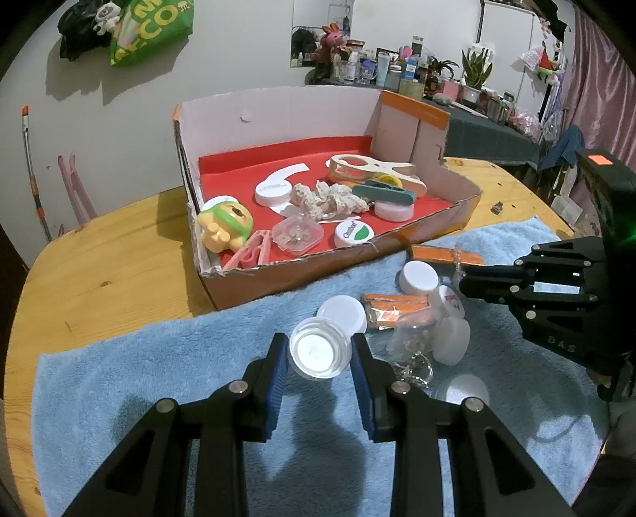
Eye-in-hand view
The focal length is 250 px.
The depth of the surface at <301, 112> is 286 millimeters.
The scene depth at the surface at <444, 115> is 228 millimeters.
The depth of the surface at <439, 94> is 770 millimeters.
Of the surface at <148, 298> and the surface at <254, 77>, the camera is closer to the surface at <148, 298>.
The surface at <315, 286> sits 175 millimeters from the camera.
From the surface at <148, 298> to the surface at <439, 94> it is 1122 millimeters.
The camera sees the surface at <269, 251> at a depth of 194 millimeters.
